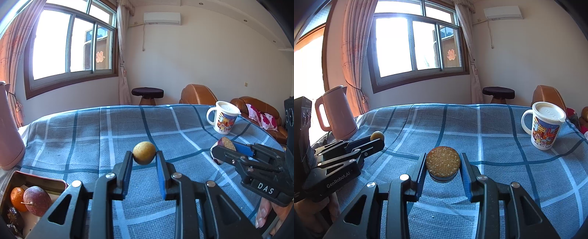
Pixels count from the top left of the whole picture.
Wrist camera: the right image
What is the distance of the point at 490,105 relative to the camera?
322 millimetres

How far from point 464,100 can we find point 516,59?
140.4 cm

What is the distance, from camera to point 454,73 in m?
1.84

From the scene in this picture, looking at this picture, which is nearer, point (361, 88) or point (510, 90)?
point (361, 88)

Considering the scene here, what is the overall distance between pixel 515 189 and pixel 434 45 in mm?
1992

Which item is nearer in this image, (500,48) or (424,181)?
(424,181)

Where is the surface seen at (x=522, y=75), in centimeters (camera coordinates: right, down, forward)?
(154.0, -98.6, 158.0)

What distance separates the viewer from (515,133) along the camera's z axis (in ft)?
0.88

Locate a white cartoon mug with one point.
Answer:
(546, 127)

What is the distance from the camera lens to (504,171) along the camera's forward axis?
177mm

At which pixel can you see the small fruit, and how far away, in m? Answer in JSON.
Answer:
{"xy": [377, 135], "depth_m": 0.159}

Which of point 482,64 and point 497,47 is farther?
point 482,64

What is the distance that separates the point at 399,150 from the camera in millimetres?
272

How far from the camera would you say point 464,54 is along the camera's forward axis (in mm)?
1898

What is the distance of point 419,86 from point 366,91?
0.69 metres

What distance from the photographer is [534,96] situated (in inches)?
47.61

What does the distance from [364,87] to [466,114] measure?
1.10 meters

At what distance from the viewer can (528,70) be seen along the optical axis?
1.45 metres

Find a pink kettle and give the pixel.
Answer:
[339,115]

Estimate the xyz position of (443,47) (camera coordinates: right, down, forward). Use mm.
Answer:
(18, -1389, 1628)
